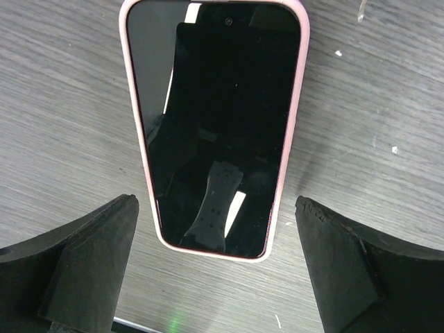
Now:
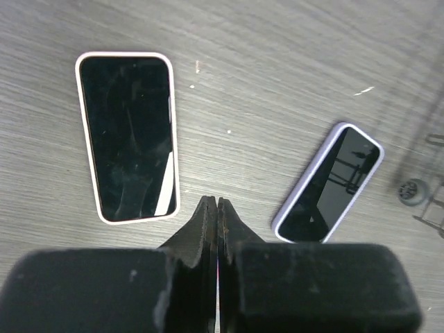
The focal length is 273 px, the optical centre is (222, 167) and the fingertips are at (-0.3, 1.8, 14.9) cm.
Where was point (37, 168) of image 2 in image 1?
[83, 159]
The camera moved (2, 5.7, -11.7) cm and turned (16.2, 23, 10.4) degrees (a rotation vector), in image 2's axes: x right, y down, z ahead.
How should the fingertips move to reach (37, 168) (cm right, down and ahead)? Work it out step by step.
Same point in image 1: (83, 159)
Lens distortion: small
Corrected for the turn = (83, 159) rotated by (-16.2, -23, -10.4) degrees = (-109, 302)
Disparity in x = -109 − 37 = -146 px
Pixels from centre = -109 − 222 = -331 px
Depth = (focal length × move right − pixels from centre × move ahead) ÷ disparity = (273 × 2 − (-331) × (-11.7)) ÷ (-146) = (546 − 3872.7) ÷ (-146) = -3326.7 ÷ (-146) = 22.8 cm
Right of the camera ≈ -15.7 cm
Down from the camera ≈ 0.0 cm
From the fingertips = (right, down, depth) − fingertips = (-15.7, 0.0, 22.8) − (-0.3, 1.8, 14.9) = (-15.4, -1.8, 7.9) cm
If I closed now, would that point be between the fingertips? no
